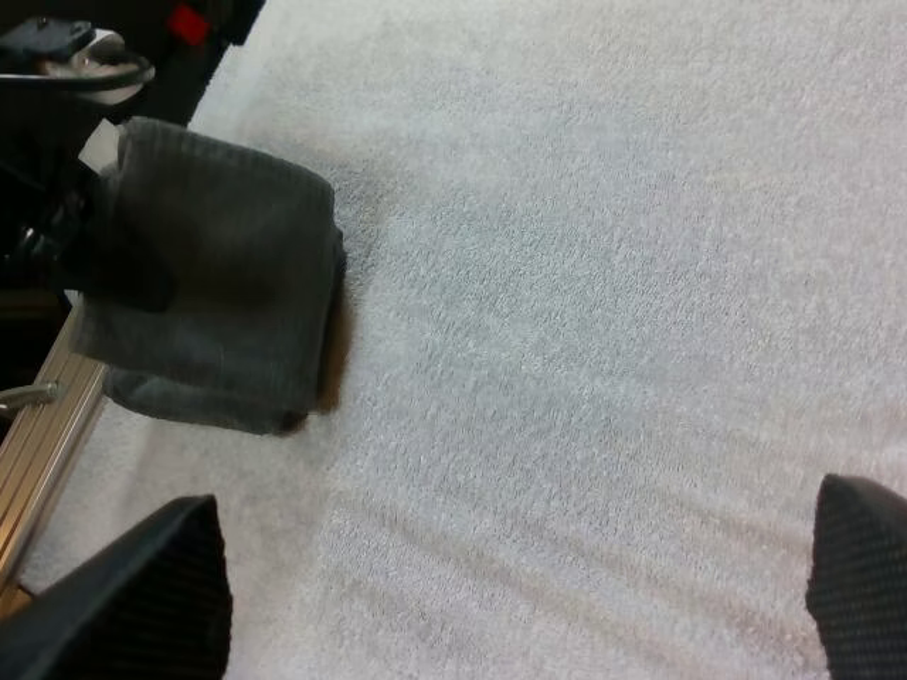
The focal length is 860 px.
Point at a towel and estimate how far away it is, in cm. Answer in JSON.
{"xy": [237, 220], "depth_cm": 52.8}
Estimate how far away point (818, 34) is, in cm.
51.1
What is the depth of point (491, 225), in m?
0.575
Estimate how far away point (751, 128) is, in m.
0.509
